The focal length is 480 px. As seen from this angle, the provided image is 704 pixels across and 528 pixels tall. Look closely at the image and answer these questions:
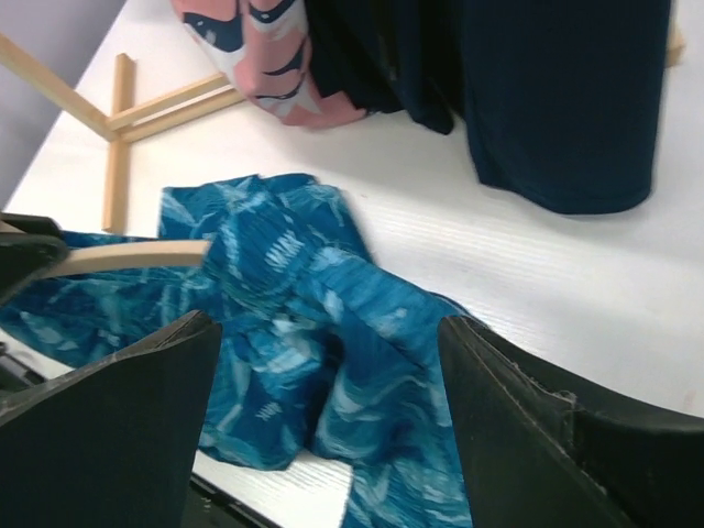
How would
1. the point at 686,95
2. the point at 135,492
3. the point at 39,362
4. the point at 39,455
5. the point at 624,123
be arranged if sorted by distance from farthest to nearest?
the point at 39,362 → the point at 686,95 → the point at 624,123 → the point at 135,492 → the point at 39,455

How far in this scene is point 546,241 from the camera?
410 mm

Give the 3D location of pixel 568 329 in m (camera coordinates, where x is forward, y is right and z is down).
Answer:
(0.382, 0.172, 0.052)

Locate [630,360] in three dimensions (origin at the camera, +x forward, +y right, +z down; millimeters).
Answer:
(363, 210, 72)

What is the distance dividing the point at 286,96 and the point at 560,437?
16.23 inches

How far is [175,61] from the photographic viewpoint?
62.7cm

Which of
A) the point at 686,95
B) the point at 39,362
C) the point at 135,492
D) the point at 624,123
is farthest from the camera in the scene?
the point at 39,362

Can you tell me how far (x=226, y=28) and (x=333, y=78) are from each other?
110 millimetres

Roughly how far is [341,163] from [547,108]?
0.239 meters

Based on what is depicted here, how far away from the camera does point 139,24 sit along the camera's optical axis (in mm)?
678

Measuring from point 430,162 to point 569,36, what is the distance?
0.227 metres

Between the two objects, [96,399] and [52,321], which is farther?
[52,321]

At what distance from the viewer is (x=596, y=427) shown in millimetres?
63

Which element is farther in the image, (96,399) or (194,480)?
(194,480)

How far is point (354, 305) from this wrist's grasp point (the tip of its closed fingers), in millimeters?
58

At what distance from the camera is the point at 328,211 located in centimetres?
45.5

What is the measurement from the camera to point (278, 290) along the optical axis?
21.9 cm

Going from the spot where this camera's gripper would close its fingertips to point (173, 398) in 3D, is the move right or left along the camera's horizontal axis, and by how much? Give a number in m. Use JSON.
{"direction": "left", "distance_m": 0.034}

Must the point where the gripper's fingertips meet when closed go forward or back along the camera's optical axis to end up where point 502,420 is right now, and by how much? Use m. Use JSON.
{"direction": "back", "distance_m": 0.053}

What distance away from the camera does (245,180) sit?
0.522 m

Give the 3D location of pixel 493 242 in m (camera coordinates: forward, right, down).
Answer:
(0.423, 0.124, -0.019)

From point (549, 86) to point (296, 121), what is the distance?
27.6 cm

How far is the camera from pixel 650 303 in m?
0.371

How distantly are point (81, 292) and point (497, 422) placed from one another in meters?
0.269

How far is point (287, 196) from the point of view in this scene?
0.486 meters

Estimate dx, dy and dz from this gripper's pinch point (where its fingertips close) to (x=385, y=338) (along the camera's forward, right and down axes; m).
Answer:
(0.057, 0.022, 0.014)

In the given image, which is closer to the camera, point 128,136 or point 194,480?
point 194,480
